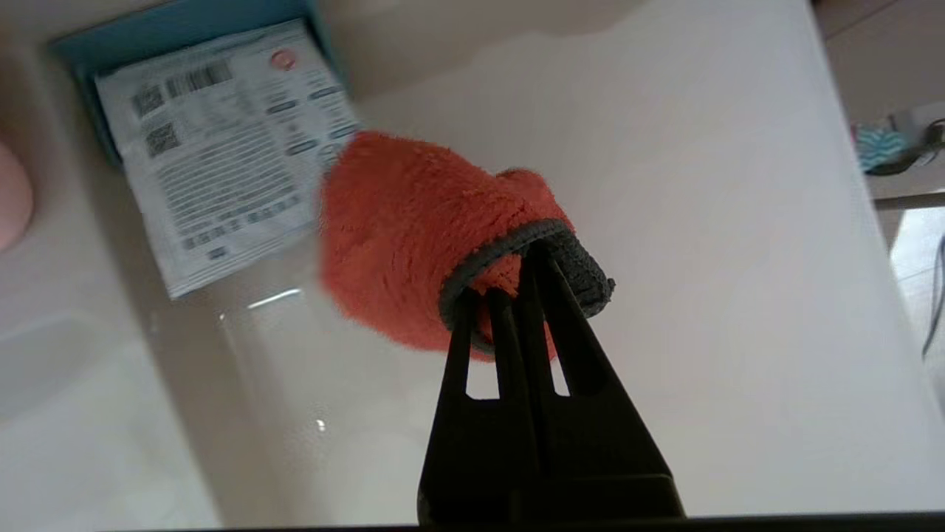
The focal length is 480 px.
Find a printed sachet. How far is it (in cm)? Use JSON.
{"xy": [221, 140], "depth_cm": 22.5}
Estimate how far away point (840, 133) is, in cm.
27.4
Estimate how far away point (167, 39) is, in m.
0.221
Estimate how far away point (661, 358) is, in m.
0.275
